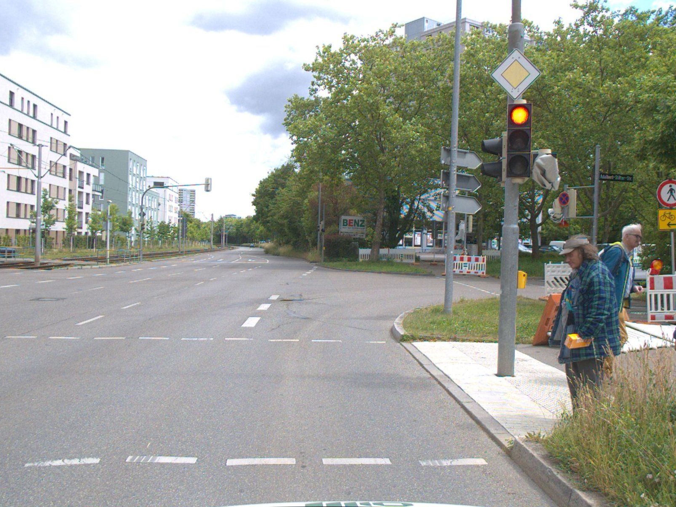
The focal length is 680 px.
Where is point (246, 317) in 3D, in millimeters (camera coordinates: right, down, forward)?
(-1910, 1262, 14133)

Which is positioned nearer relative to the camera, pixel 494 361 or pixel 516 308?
pixel 494 361

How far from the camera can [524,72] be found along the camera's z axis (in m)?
7.93

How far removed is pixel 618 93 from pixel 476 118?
10.4 meters

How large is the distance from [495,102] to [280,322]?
27.1 metres

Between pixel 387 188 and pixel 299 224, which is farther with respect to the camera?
pixel 299 224

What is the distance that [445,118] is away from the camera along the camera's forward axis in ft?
143

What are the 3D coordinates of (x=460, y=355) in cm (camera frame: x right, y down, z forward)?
(173, 137, 969)

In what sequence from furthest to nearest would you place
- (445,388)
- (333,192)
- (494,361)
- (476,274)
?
(333,192) > (476,274) > (494,361) > (445,388)

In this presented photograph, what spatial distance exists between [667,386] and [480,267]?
37.2 metres

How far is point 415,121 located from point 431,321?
3072 cm

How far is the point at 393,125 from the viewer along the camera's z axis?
135 ft

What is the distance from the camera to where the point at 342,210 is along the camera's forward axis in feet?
194

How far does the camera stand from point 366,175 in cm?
4573

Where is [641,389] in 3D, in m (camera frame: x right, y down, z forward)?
(1.89, 0.81, 4.31)

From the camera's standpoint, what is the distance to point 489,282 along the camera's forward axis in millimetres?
30501

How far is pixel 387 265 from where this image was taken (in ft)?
145

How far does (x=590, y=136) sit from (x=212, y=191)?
28.6m

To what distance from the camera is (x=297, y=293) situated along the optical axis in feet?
69.2

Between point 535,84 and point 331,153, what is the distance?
3729 centimetres

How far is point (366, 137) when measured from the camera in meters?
42.1

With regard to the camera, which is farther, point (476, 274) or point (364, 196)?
point (364, 196)

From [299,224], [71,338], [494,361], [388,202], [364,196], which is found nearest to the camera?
[494,361]
